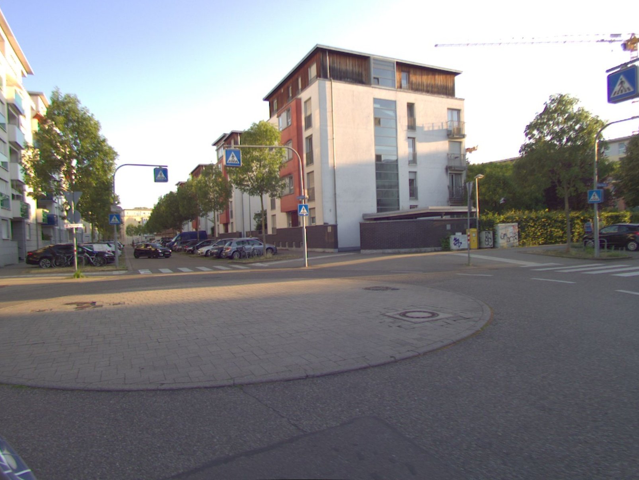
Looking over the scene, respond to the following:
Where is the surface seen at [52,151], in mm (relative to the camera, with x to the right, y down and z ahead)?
(-13345, -4307, 19480)

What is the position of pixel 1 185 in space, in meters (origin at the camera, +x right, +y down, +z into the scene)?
(-22.50, -3.77, 27.48)

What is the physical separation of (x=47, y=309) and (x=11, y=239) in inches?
1062

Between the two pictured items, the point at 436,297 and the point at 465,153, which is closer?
the point at 436,297

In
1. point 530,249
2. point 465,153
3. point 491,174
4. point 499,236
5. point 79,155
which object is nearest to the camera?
point 79,155

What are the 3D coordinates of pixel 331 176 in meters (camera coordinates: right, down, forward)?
(0.85, -4.60, 29.70)

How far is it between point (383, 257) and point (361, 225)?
8720 mm

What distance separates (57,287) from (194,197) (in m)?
33.9

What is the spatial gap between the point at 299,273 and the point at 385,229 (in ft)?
29.2

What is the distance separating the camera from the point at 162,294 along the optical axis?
10.6m

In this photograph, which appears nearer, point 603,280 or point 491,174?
point 603,280

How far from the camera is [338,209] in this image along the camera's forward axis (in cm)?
3001

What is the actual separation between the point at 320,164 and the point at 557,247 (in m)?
16.1

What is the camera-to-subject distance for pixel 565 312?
7.08m

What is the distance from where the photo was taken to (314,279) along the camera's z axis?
13989mm

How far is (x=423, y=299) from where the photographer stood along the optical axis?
8570 millimetres

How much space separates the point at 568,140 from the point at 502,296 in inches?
584

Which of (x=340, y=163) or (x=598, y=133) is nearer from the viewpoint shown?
(x=598, y=133)

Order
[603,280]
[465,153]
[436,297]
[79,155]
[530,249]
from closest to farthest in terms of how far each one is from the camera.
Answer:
[436,297] → [603,280] → [79,155] → [530,249] → [465,153]

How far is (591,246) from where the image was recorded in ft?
71.2

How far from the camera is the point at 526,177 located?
21.7 m

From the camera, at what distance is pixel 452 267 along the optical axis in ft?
58.2

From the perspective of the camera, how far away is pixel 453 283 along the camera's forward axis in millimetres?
11740
